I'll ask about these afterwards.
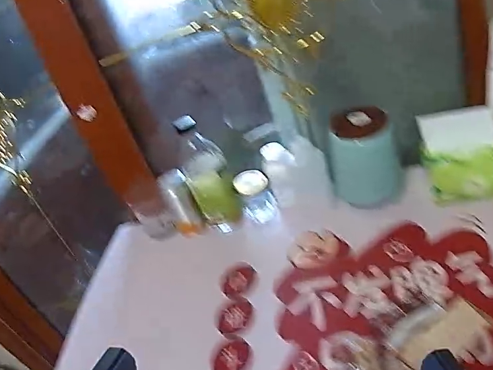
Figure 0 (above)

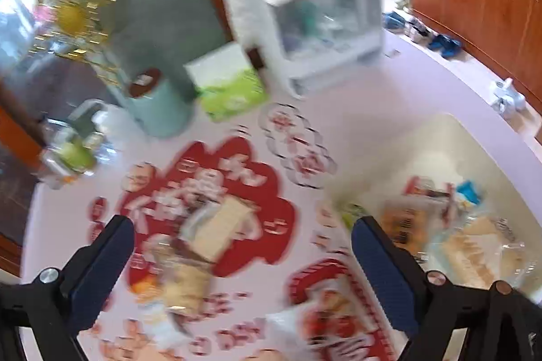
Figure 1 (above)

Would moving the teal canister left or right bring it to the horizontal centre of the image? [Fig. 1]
Right.

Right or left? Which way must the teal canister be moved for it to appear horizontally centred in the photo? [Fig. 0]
Left.

